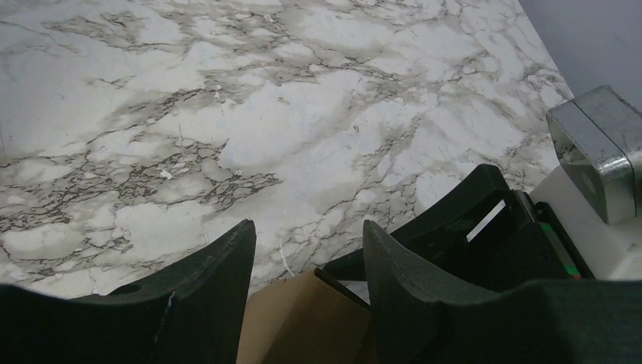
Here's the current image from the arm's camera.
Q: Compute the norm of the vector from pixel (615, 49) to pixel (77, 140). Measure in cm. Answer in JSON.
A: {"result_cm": 73.2}
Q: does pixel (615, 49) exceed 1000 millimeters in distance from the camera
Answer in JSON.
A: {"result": false}
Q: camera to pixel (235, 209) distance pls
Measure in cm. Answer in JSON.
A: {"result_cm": 26.0}
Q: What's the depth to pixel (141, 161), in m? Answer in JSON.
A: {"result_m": 0.245}
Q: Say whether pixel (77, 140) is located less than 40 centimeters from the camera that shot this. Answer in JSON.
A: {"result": true}
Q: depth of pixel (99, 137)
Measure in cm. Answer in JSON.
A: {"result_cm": 24.0}
